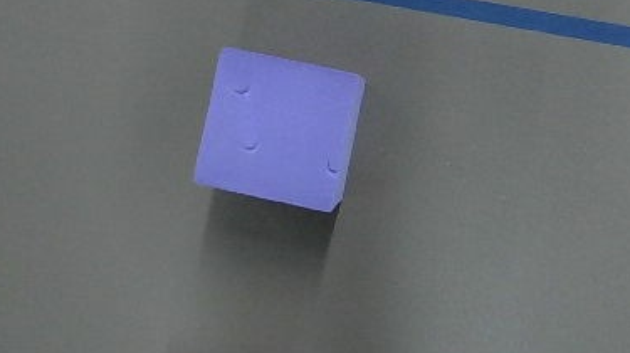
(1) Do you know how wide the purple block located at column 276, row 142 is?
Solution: The purple block located at column 276, row 142: about 6.2 cm.
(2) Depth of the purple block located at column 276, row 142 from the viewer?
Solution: It's about 32.1 cm away.
